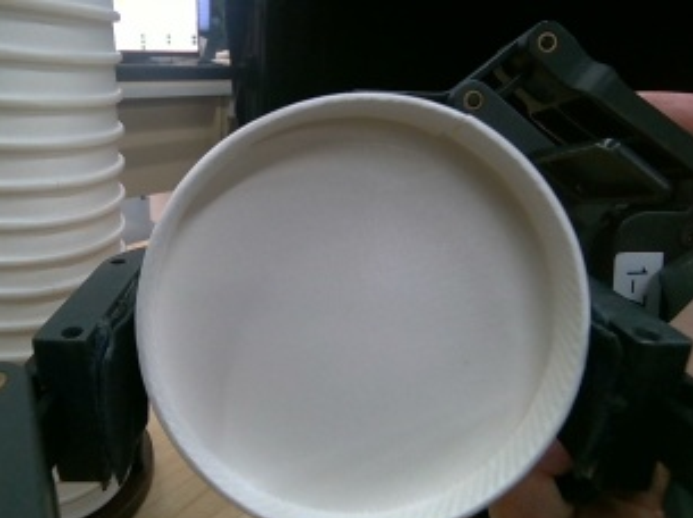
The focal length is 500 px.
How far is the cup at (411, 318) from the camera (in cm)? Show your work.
True size: about 7.0 cm
Endpoints: (137, 318), (589, 318)
Size in pixels = 589 - 137 = 452 px
Distance from the camera = focal length * true size / size in pixels = 500 * 7.0 / 452 = 7.7 cm
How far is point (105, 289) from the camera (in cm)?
8.7
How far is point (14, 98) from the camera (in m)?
0.16
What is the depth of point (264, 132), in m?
0.08
